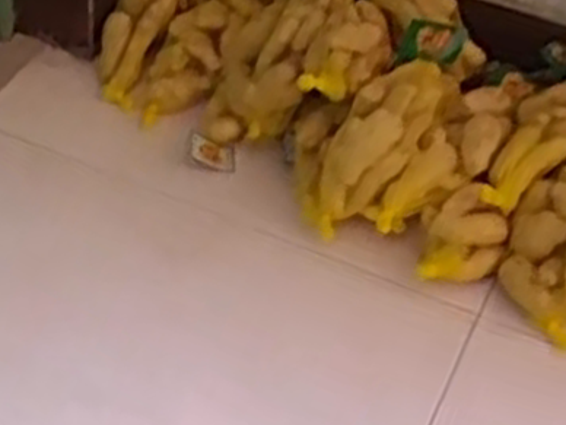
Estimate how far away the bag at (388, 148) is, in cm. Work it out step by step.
Endpoints: (430, 62), (316, 228)
Real size ≈ 20.7 cm
Apparent size = √((430 − 316)² + (228 − 62)²) = 201 px
Focal length ≈ 1110 px
Distance from the camera = focal length × real size / apparent size = 1110 × 20.7 / 201 = 114.3 cm
